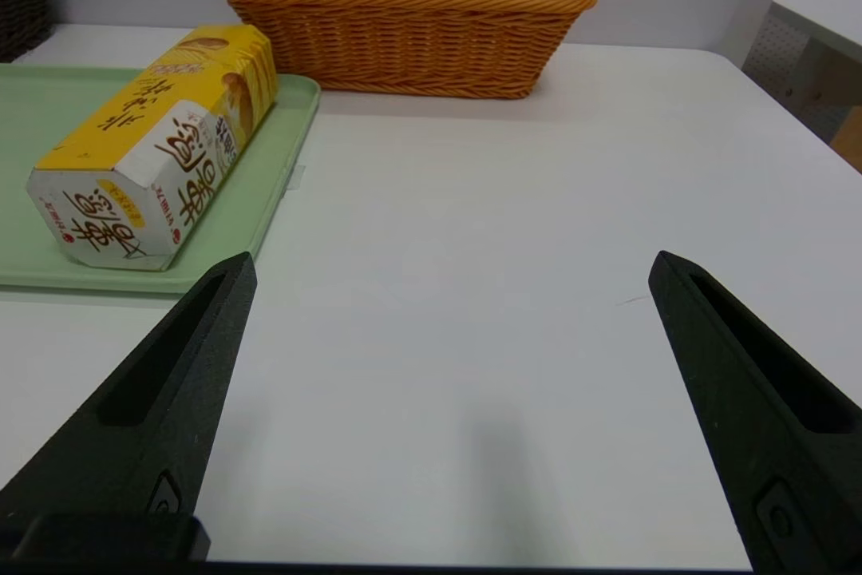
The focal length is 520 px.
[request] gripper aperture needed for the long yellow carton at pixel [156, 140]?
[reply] 0.076 metres
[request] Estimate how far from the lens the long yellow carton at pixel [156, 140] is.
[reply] 0.255 metres
